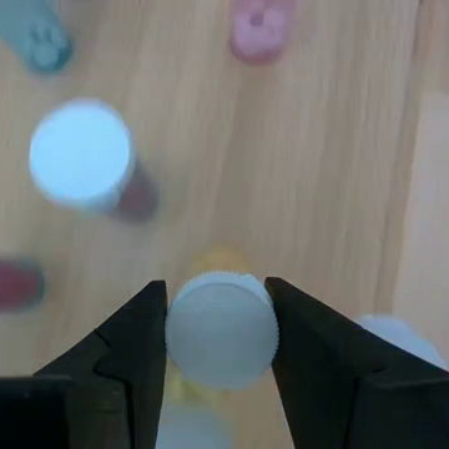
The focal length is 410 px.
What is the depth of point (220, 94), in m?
0.163
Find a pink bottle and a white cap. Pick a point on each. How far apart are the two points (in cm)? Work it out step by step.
Pink bottle: at (251, 20), depth ≈ 16.1 cm
White cap: at (220, 318), depth ≈ 9.2 cm
Offset across the image ≈ 10.6 cm
Depth offset = 16.1 - 9.2 = 6.9 cm
Distance = √(offset across the image² + depth offset²) = √(10.6² + 6.9²) = 12.6 cm
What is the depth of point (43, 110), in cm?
16.9
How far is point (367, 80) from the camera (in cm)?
15.8
